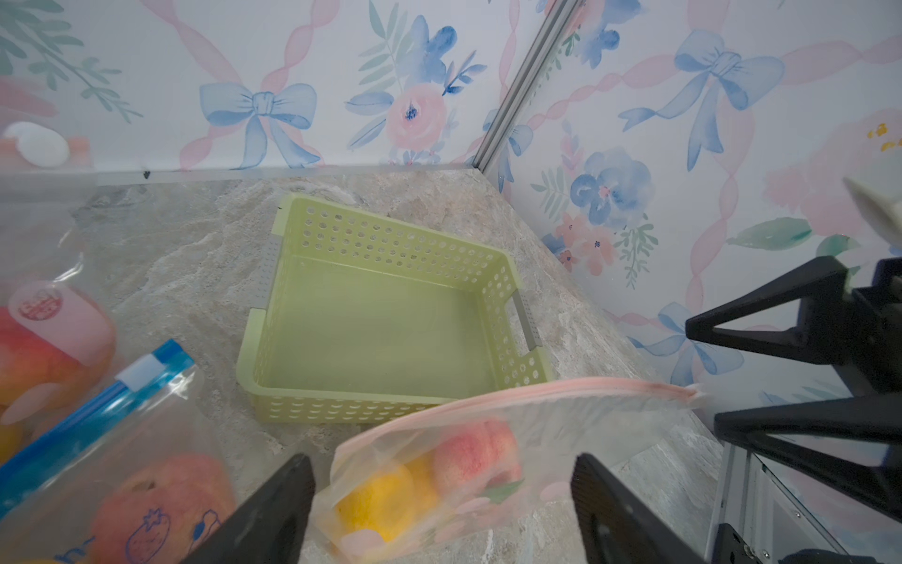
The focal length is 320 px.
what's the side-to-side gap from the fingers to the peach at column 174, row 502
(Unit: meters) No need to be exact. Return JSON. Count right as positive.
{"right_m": -0.14}
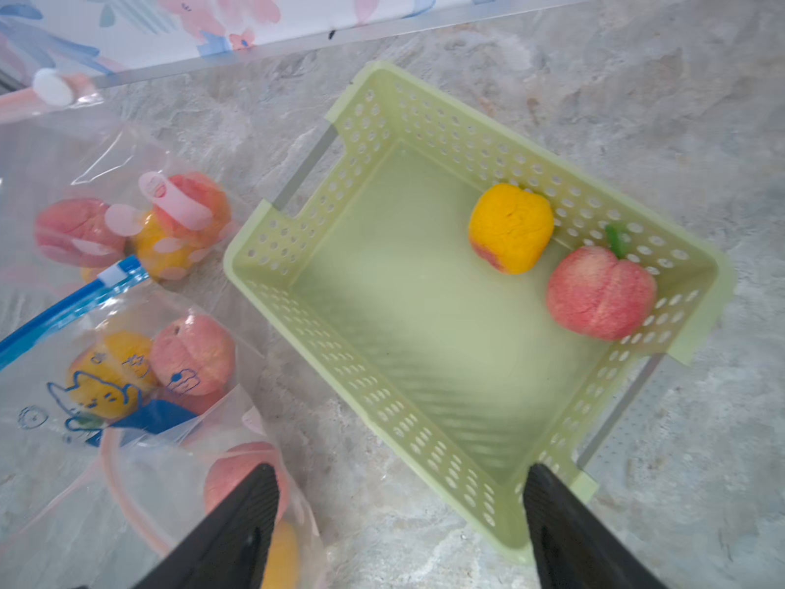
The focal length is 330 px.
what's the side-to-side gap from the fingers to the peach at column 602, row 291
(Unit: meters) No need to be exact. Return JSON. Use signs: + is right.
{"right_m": 0.14}
